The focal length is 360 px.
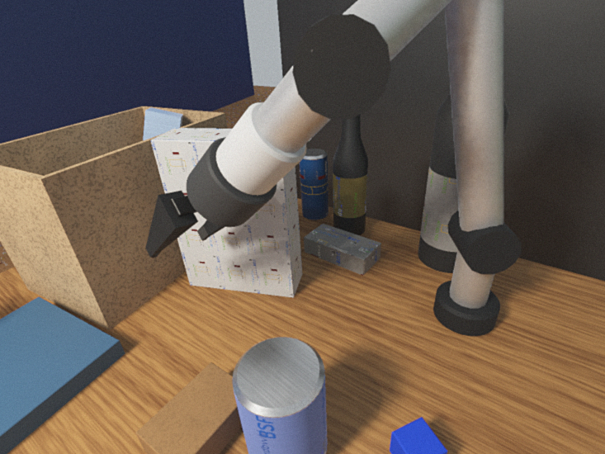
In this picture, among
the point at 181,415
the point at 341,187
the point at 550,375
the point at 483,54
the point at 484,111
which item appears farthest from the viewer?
the point at 341,187

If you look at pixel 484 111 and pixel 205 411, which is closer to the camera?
pixel 484 111

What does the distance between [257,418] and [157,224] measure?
0.645 feet

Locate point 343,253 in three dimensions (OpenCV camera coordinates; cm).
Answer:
(6.5, 4.2, 55.8)

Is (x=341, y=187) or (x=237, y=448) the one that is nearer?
(x=237, y=448)

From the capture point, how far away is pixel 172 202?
12.46 inches

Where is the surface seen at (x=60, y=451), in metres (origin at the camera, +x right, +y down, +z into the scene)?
(-0.234, 0.218, 0.347)

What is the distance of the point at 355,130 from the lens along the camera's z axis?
56.7 cm

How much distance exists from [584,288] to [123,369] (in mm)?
624

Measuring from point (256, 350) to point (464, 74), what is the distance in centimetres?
29.7

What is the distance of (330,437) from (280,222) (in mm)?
243

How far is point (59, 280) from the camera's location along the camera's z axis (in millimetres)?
483

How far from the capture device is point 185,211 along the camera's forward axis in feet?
1.046

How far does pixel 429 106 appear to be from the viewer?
86.5 centimetres

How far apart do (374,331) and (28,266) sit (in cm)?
49.6

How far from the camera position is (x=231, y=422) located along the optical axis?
339 millimetres

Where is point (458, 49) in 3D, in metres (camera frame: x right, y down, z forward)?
(0.132, -0.150, 0.299)

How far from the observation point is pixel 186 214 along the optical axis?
1.055 ft

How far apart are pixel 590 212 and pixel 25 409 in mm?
1013

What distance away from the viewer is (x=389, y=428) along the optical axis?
34.8 cm

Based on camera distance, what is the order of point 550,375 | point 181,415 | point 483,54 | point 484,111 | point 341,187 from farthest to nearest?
1. point 341,187
2. point 550,375
3. point 181,415
4. point 484,111
5. point 483,54

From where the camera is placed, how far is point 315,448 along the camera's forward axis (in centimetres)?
29.6
